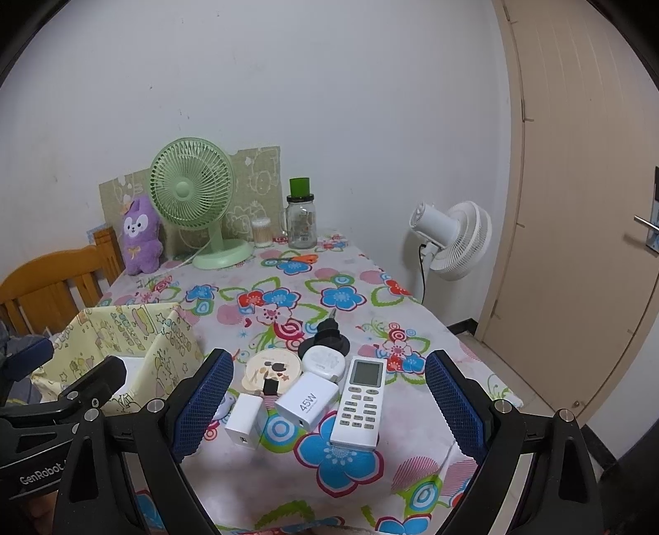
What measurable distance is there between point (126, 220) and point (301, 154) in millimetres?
554

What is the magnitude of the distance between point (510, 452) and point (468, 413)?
23mm

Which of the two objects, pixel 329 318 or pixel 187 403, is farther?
pixel 329 318

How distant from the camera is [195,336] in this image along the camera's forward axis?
1.160 feet

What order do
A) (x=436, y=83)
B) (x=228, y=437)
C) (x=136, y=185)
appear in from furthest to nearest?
(x=436, y=83) > (x=136, y=185) > (x=228, y=437)

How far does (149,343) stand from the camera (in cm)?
27.3

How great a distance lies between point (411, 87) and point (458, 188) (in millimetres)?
451

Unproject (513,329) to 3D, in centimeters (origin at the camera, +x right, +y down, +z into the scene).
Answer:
(95.9, 30.7, 104.8)

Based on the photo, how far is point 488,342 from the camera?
1.221m

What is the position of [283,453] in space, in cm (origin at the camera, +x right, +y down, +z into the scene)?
(-4.4, 17.8, 19.5)

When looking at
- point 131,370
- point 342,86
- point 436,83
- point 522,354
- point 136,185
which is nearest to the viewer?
point 131,370

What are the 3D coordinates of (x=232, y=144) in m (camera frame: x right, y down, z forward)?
(-0.274, -0.355, 0.634)

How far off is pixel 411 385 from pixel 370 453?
102 mm

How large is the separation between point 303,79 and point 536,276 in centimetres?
121.9

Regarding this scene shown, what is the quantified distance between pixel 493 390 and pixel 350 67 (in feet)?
2.902

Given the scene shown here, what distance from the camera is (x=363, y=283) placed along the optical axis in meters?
0.499

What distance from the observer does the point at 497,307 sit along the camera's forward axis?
1.146 m

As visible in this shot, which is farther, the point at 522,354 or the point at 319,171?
the point at 522,354

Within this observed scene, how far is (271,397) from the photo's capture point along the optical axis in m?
0.259

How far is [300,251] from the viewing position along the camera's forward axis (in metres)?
0.656

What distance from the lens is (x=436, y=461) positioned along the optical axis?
0.175 m

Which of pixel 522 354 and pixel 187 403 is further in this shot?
pixel 522 354

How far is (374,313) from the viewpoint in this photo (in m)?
0.407
